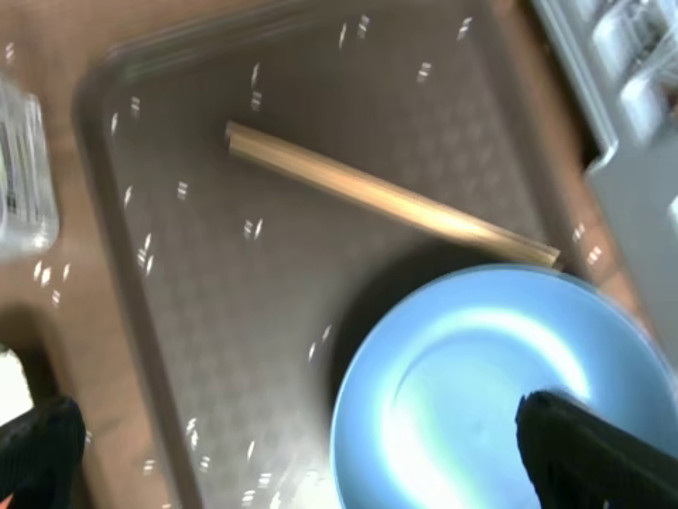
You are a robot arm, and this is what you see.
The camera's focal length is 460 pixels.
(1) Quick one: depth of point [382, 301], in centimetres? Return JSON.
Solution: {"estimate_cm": 31.3}
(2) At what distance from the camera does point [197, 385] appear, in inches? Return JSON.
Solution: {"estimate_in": 11.8}
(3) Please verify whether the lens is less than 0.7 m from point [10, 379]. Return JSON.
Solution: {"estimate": true}
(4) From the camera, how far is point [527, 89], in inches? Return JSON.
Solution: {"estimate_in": 13.1}
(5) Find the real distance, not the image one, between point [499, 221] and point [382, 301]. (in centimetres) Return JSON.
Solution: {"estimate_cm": 9.8}
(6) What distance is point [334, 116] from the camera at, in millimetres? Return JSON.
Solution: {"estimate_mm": 322}
